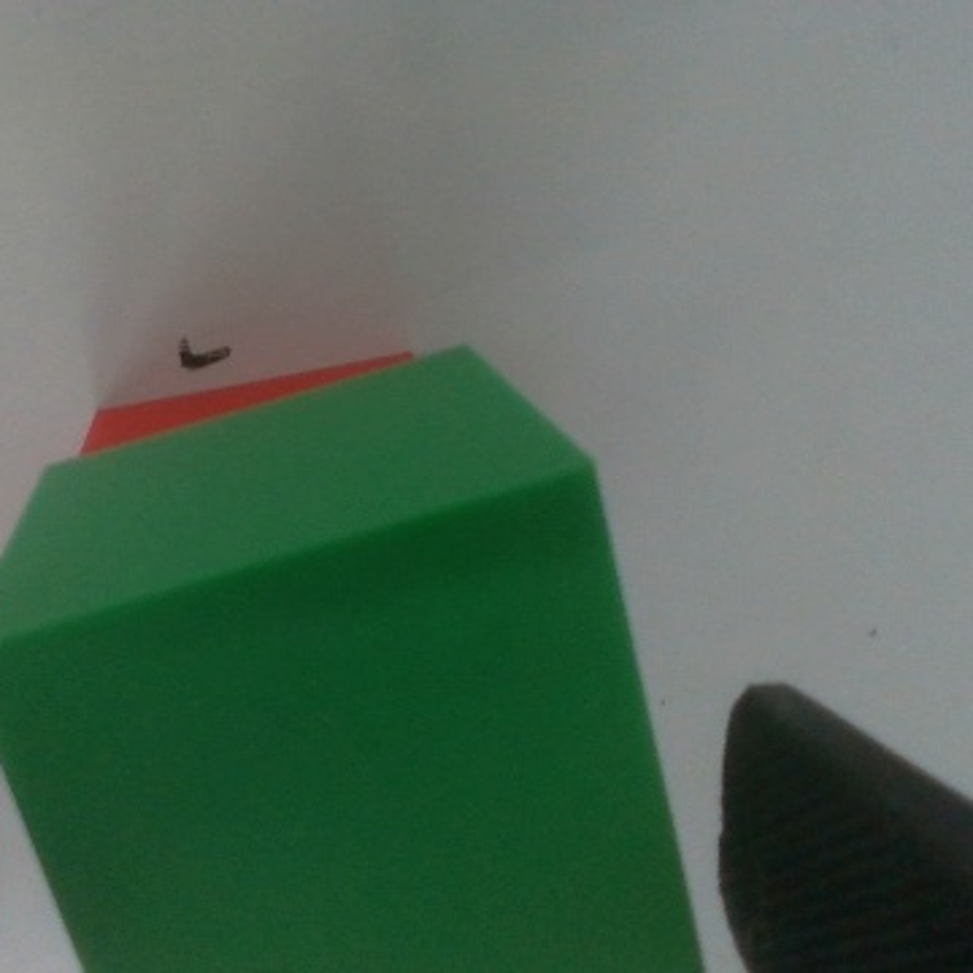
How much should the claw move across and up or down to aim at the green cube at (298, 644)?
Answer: 0.2 inches left, 0.7 inches up
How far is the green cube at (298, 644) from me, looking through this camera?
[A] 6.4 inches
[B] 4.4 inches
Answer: B
